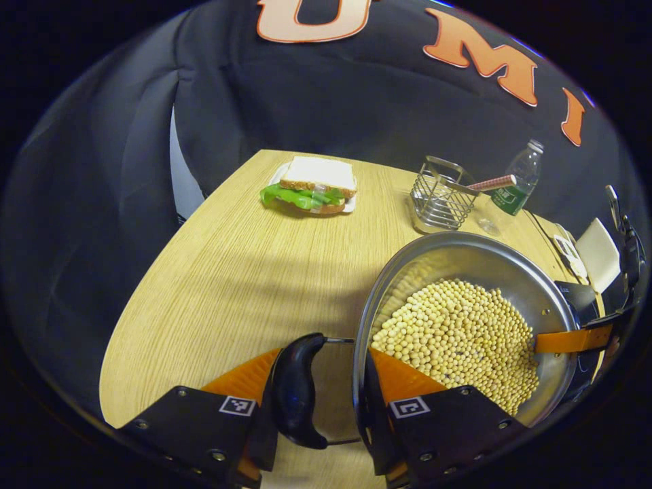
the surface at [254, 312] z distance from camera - 191 mm
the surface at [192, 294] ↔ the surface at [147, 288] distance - 69 mm
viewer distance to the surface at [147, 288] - 186 mm
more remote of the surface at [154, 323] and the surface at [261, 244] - The surface at [261, 244]
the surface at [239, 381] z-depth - 83 mm
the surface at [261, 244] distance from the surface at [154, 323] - 166 mm
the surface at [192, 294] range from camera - 193 mm
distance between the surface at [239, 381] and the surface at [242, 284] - 139 mm
